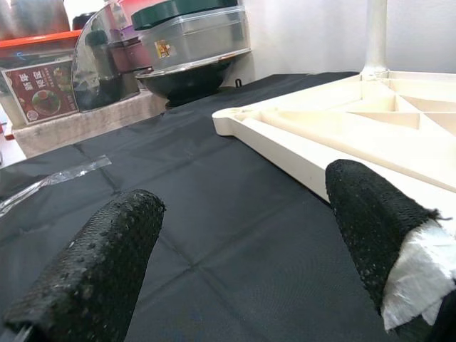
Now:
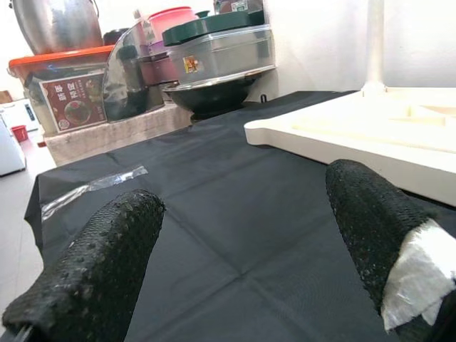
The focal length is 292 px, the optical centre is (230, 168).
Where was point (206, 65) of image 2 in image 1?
[179, 50]
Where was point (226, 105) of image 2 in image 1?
[201, 91]
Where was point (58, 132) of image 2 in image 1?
[27, 124]
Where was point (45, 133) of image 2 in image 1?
[13, 125]
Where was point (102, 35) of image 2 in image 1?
[71, 19]
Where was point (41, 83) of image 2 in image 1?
[4, 71]
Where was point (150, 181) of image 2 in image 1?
[113, 171]
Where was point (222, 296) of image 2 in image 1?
[171, 289]
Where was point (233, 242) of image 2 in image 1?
[189, 232]
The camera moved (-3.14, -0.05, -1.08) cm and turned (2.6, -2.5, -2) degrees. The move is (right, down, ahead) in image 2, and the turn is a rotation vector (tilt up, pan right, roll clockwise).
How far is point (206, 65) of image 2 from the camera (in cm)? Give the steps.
Match in image 1: (179, 50)
Lens distortion: small
Corrected for the turn = (179, 50) rotated by (-2.6, 2.5, 2) degrees = (197, 64)
Shift in x = 197 - 206 = -9 px, too small to triangulate
Depth ≈ 95.2 cm
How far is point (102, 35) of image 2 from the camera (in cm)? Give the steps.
Match in image 1: (71, 19)
Lens distortion: small
Corrected for the turn = (71, 19) rotated by (-2.6, 2.5, 2) degrees = (95, 33)
Shift in x = 95 - 102 = -7 px, too small to triangulate
Depth ≈ 123.4 cm
